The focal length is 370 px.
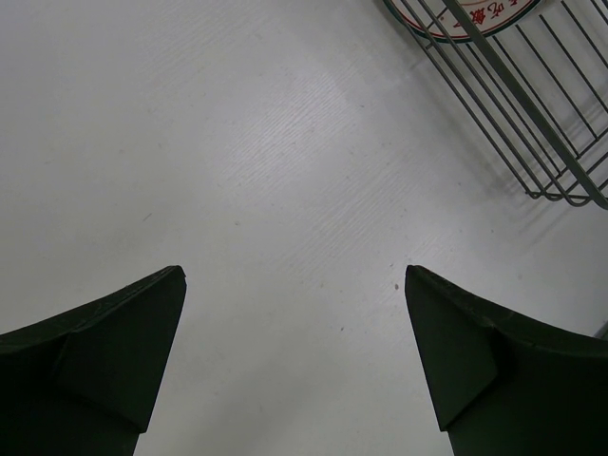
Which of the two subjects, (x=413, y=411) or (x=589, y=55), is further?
(x=589, y=55)

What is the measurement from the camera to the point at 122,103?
0.338 meters

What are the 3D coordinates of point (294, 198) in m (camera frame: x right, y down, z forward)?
(-0.012, -0.034, 0.363)

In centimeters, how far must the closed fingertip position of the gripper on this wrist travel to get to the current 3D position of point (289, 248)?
21.3

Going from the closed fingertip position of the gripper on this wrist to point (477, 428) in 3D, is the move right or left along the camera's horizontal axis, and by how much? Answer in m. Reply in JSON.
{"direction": "right", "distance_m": 0.047}

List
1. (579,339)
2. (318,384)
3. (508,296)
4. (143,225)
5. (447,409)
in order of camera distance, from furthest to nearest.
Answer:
1. (508,296)
2. (318,384)
3. (143,225)
4. (447,409)
5. (579,339)

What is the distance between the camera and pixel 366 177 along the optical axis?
0.375 metres

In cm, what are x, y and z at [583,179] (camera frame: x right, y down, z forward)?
(22.6, -4.4, 30.0)

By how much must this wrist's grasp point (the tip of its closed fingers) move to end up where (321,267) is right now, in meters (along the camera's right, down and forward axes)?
(0.020, 0.017, 0.218)

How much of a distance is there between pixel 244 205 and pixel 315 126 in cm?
10.5

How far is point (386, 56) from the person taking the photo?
1.245 ft

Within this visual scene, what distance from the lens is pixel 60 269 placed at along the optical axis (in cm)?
32.9

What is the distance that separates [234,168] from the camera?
13.93 inches

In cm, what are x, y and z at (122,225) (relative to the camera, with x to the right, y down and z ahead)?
(-16.9, -0.7, 33.8)

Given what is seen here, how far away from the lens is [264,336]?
0.358m

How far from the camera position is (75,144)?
1.087ft

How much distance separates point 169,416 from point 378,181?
302 millimetres

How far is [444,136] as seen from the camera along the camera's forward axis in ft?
1.278

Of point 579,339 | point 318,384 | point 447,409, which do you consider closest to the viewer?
point 579,339

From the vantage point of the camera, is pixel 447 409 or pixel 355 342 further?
pixel 355 342

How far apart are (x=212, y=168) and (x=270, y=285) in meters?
0.124

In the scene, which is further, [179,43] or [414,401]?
[414,401]

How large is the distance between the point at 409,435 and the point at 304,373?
0.435 feet

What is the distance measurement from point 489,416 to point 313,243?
28.8 cm

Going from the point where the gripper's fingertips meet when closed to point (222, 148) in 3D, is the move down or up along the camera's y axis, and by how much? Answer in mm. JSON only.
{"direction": "up", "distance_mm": 96}

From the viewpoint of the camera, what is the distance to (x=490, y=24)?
1.054 ft

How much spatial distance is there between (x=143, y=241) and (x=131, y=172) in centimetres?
6.5
